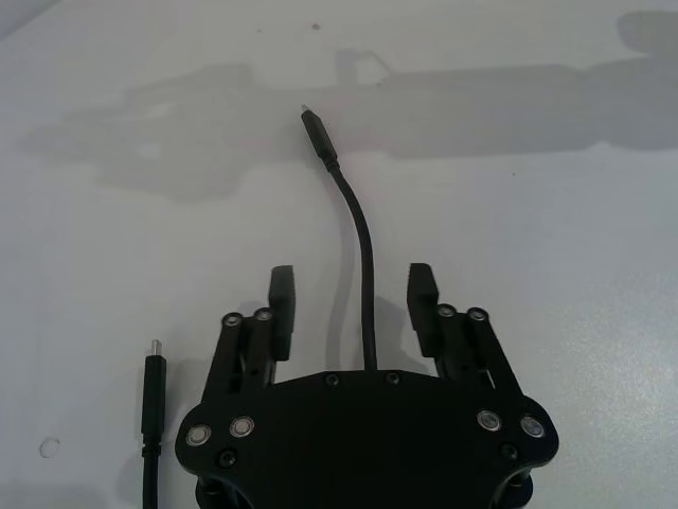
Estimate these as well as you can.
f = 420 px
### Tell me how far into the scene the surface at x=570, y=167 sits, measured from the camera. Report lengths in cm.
22.0

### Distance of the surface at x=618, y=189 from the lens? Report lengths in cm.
21.2

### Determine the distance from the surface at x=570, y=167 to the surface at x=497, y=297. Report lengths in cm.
8.8

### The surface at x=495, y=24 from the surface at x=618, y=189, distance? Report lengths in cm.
13.8

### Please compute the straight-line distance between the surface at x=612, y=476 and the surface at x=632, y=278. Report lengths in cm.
8.7

